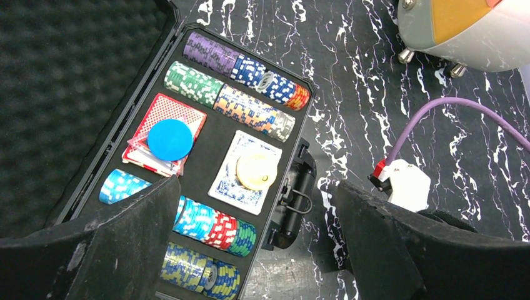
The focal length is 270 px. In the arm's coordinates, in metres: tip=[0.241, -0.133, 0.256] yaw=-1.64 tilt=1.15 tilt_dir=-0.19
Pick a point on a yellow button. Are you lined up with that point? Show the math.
Yellow button: at (256, 172)
Where the gripper would land if lowered straight down: (215, 205)
Error right in the picture ≈ 0.044 m
Error up in the picture ≈ 0.039 m
Picture right, in the arm's axes = (cos(yaw), sin(yaw)) = (cos(-1.64), sin(-1.64)) = (-0.069, -0.998)
Picture up, in the arm's axes = (-sin(yaw), cos(yaw)) = (0.998, -0.069)
Move = error right × picture right + error up × picture up = 0.044 × (-0.069, -0.998) + 0.039 × (0.998, -0.069) = (0.036, -0.047) m
Target = tip + move = (0.241, -0.133) + (0.036, -0.047) = (0.277, -0.180) m
Distance to move = √(0.036² + (-0.047)²) = 0.059 m
Lined up (within 0.02 m)? 0.059 ≥ 0.02, so no
